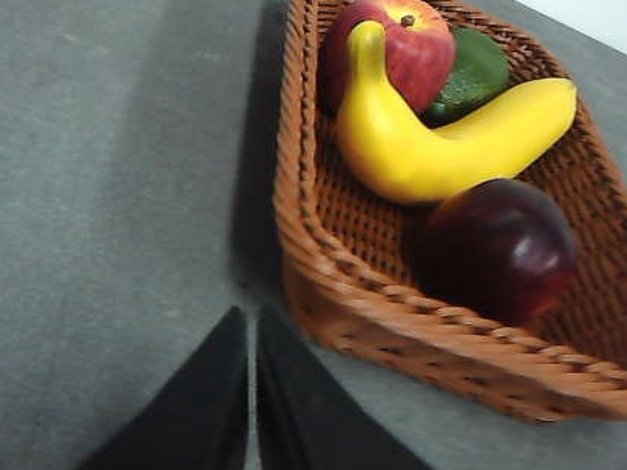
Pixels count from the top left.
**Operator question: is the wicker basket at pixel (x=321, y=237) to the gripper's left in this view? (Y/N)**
N

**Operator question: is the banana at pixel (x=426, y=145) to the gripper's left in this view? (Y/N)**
N

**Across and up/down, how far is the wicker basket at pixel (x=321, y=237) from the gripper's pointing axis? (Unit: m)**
right 0.022m and down 0.034m

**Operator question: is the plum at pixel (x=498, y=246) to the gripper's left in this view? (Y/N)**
N

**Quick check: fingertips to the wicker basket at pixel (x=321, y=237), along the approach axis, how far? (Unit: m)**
0.102m

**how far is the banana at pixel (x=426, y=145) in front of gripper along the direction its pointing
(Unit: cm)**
19.9cm

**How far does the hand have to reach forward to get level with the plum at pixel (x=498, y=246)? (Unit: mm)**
148mm

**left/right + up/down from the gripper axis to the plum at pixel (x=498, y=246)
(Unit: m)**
right 0.098m and down 0.061m

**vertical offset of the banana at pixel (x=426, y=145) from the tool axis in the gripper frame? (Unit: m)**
down 0.036m

